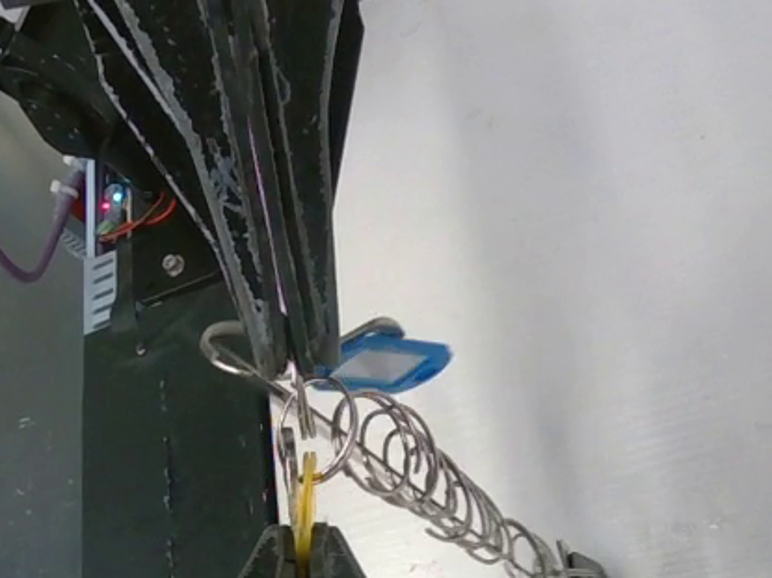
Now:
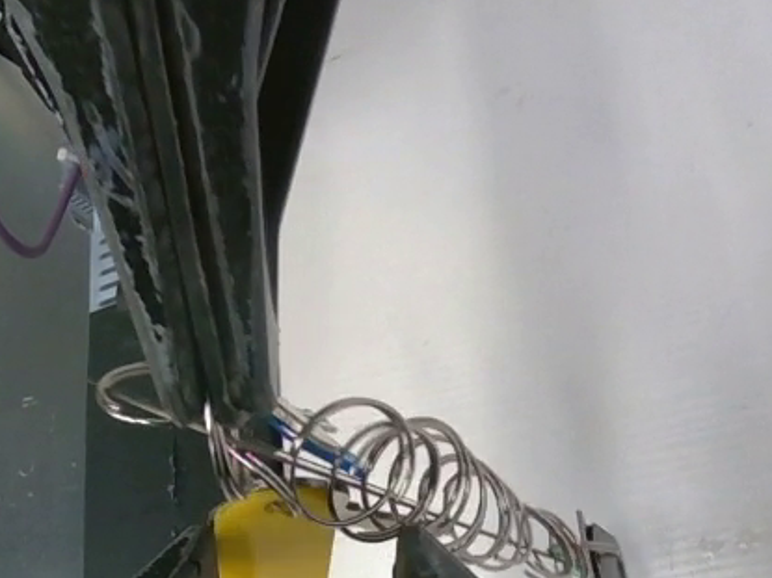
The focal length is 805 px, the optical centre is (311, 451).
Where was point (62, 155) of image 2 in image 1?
[55, 187]
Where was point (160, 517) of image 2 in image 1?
[157, 527]
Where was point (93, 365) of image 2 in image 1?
[88, 384]
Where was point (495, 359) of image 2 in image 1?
[474, 363]
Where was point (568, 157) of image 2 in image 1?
[536, 172]
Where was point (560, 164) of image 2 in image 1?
[529, 179]
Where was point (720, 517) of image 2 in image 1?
[691, 501]
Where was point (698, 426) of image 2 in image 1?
[667, 416]
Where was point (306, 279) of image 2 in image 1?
hidden
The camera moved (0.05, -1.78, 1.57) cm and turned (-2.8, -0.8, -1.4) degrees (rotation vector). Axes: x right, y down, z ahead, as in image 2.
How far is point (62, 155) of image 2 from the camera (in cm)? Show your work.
In image 1: (55, 187)
Lens distortion: small
With the camera's turn undone = (55, 187) rotated by (2.8, 0.8, 1.4) degrees = (70, 138)
Parallax in y = 138 − 155 = -17 px
Pixels from centre = 138 − 451 = -313 px
Depth = (focal length × move down − pixels from centre × move ahead) / parallax = (805 × (-1.78) − (-313) × 1.57) / (-17) = (-1432.9 − (-491.41)) / (-17) = -941.49 / (-17) = 55.4 cm
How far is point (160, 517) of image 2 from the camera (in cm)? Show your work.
In image 1: (157, 527)
Lens distortion: small
With the camera's turn undone = (157, 527) rotated by (2.8, 0.8, 1.4) degrees = (168, 484)
Parallax in y = 484 − 517 = -33 px
Pixels from centre = 484 − 451 = 33 px
Depth = (focal length × move down − pixels from centre × move ahead) / parallax = (805 × (-1.78) − 33 × 1.57) / (-33) = (-1432.9 − 51.81) / (-33) = -1484.71 / (-33) = 45.0 cm
